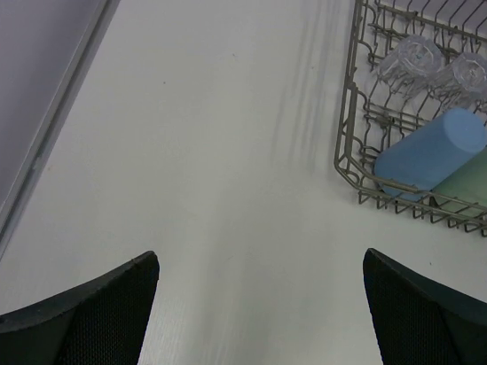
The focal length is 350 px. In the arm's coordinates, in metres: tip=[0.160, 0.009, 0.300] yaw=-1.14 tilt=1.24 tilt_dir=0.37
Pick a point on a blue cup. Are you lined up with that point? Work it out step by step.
Blue cup: at (443, 145)
Spot straight below the gripper: (215, 311)
Gap right in the picture ≈ 0.244 m
Gap up in the picture ≈ 0.176 m
Picture right, in the arm's axes = (cos(yaw), sin(yaw)) = (cos(-1.14), sin(-1.14)) = (0.418, -0.909)
Picture up, in the arm's axes = (-sin(yaw), cos(yaw)) = (0.909, 0.418)
Move = gap right * picture right + gap up * picture up = 0.244 * (0.418, -0.909) + 0.176 * (0.909, 0.418) = (0.262, -0.148) m
Target = tip + move = (0.160, 0.009) + (0.262, -0.148) = (0.422, -0.139) m
Length of the move = sqrt(0.262^2 + (-0.148)^2) = 0.301 m
Lined up (within 0.02 m)? 0.301 >= 0.02, so no
